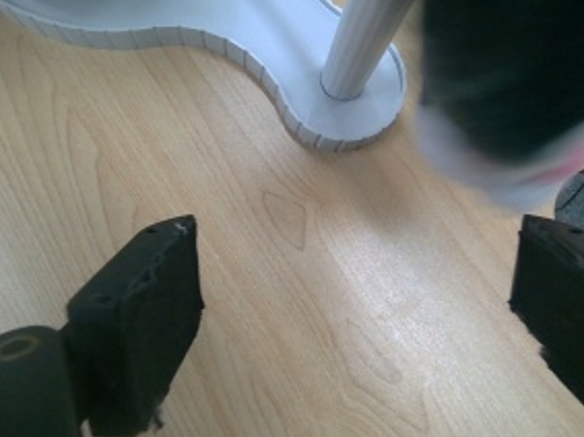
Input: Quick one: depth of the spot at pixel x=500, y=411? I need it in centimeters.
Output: ~20.1 cm
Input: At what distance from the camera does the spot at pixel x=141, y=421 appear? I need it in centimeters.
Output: ~7.2 cm
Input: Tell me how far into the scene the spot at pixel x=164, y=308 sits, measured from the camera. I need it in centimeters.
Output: ~8.1 cm
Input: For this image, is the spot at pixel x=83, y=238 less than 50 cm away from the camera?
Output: Yes
